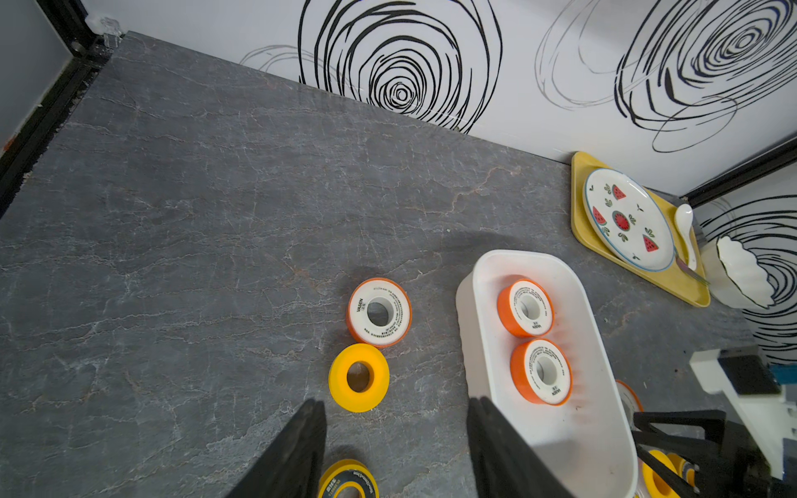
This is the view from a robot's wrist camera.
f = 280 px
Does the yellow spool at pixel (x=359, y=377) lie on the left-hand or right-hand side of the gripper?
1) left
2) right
1
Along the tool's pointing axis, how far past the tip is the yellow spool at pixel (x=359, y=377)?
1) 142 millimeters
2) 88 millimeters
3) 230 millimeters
1
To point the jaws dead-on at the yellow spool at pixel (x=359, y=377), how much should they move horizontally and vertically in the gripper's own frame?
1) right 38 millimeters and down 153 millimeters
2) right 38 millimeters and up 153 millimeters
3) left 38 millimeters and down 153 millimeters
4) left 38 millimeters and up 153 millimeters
3
